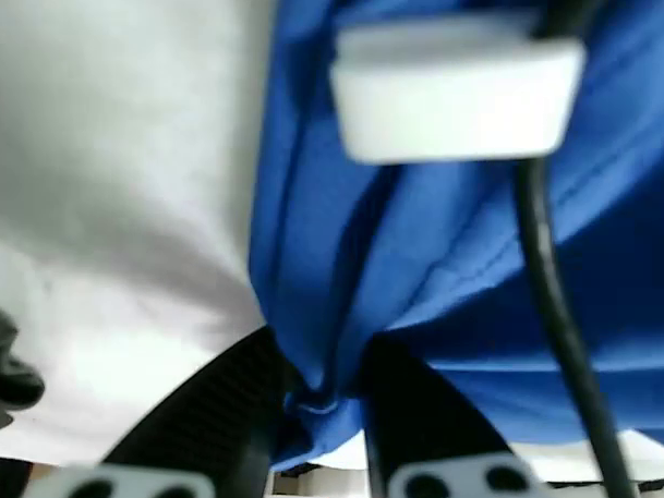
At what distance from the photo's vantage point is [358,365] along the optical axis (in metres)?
0.117

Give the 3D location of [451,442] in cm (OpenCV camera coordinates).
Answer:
(2.1, 3.4, 8.6)

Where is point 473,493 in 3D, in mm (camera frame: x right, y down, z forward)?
(21, 36, 72)

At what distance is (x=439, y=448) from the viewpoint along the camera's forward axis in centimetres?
8.5

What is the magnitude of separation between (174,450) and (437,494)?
1.74 inches

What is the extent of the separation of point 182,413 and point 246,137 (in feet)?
0.172

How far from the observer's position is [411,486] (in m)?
0.075

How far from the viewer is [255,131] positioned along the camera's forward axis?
0.082 m

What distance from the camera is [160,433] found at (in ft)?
0.288

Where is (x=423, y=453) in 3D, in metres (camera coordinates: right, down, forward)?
(0.016, 0.035, 0.085)

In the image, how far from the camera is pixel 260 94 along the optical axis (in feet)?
0.255

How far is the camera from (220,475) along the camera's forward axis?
0.081 metres

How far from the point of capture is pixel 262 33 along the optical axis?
7.0 cm

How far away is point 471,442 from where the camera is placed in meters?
0.086
